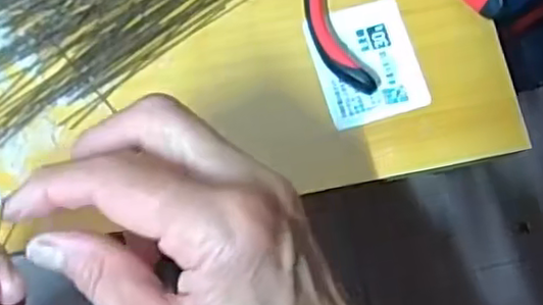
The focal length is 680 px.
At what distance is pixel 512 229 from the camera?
0.822 metres

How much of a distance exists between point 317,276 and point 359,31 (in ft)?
0.523

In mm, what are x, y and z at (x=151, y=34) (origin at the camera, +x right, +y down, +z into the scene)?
(-60, -59, 341)

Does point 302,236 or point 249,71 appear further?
point 249,71

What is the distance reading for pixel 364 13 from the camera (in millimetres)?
341

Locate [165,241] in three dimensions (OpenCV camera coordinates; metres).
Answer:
(-0.030, 0.026, 0.203)

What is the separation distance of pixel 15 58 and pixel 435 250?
0.594 metres

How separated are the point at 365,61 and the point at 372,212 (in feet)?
1.673

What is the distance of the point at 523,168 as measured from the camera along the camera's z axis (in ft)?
2.682

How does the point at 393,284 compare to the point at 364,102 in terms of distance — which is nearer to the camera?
the point at 364,102

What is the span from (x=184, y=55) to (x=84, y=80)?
5.0cm

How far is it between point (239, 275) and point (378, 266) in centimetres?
64.2

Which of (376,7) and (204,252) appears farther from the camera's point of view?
(376,7)

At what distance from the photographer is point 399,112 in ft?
1.089

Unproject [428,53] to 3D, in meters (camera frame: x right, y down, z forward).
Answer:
(0.079, -0.050, 0.338)

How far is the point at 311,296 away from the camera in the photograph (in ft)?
0.705

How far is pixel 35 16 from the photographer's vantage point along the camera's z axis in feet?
1.129

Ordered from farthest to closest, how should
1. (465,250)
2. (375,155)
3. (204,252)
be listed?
(465,250) → (375,155) → (204,252)

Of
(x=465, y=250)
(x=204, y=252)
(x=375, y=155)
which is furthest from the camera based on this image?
(x=465, y=250)

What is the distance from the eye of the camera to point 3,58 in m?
0.340

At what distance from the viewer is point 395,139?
329 mm

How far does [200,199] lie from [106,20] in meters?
0.173

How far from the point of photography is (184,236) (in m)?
0.202
